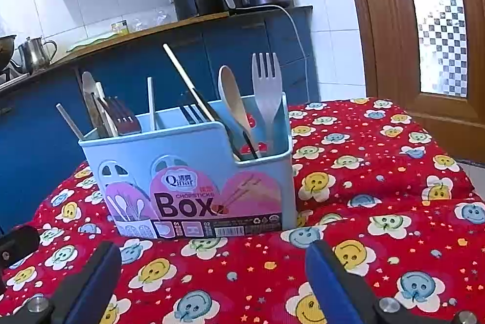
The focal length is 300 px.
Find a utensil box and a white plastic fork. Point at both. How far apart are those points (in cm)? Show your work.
Utensil box: pixel (171, 182), depth ≈ 25.0 cm
White plastic fork: pixel (266, 76), depth ≈ 25.3 cm
Difference across the image ≈ 12.3 cm
Depth difference = 25.3 - 25.0 = 0.3 cm
Total distance = √(difference across the image² + depth difference²) = √(12.3² + 0.3²) = 12.3 cm
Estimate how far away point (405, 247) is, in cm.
18.9
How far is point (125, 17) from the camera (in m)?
1.269
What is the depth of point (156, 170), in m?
0.249
